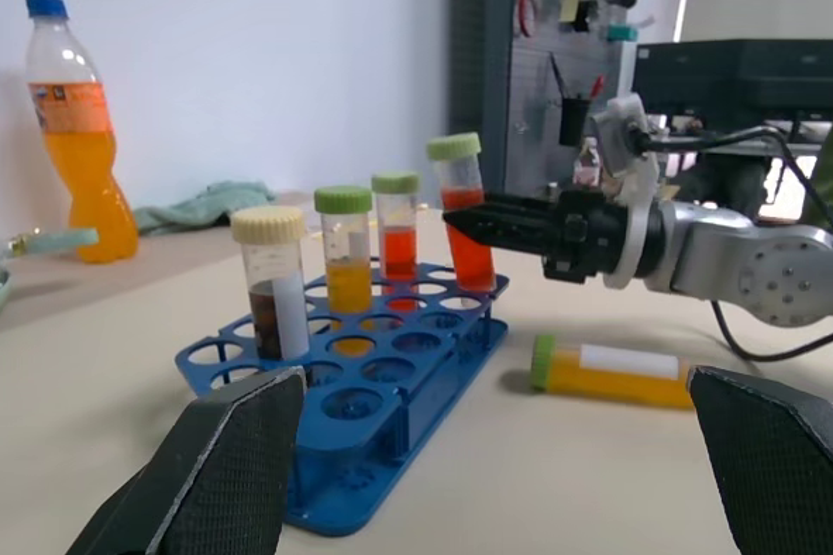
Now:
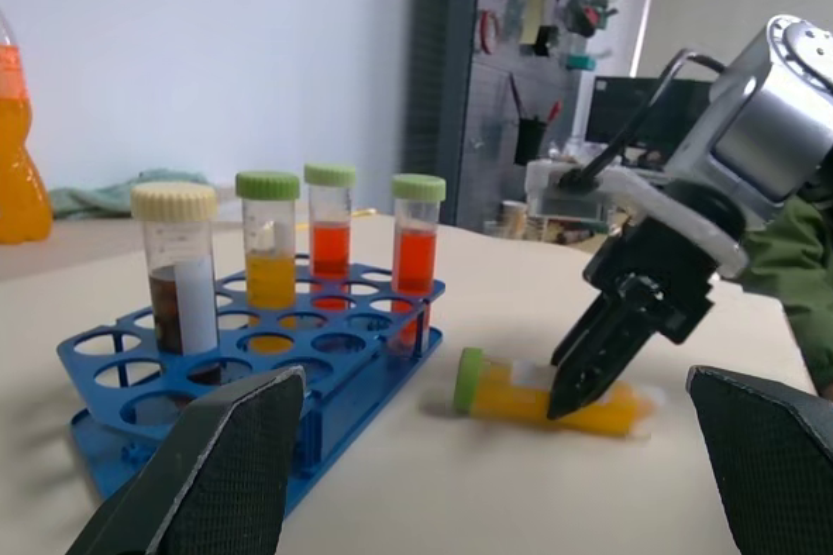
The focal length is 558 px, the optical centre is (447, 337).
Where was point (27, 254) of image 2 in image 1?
[120, 271]
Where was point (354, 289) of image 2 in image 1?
[423, 289]
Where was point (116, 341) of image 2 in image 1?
[220, 350]
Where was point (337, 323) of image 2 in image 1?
[412, 323]
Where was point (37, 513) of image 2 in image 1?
hidden
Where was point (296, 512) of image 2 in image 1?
[389, 497]
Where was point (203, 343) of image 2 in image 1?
[298, 348]
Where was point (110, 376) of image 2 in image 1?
[219, 382]
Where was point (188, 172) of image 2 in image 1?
[250, 182]
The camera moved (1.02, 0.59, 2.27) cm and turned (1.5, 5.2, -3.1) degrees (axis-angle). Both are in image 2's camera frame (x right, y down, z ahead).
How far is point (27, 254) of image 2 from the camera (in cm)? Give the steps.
Same point in image 1: (120, 271)
Lens distortion: too large to triangulate
Depth by eye ≈ 51.4 cm
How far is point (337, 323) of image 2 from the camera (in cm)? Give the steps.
Same point in image 1: (412, 323)
Lens distortion: small
Without the rotation = (412, 323) rotated by (-1.5, -5.2, 3.1) degrees = (361, 334)
Disparity in x = 361 - 337 = 24 px
Pixels from centre = 361 - 447 = -86 px
Depth = (focal length * move right - pixels from centre * move ahead) / disparity = (558 * 1.02 - (-86) * 2.27) / 24 = (569.16 - (-195.22)) / 24 = 764.38 / 24 = 31.8 cm
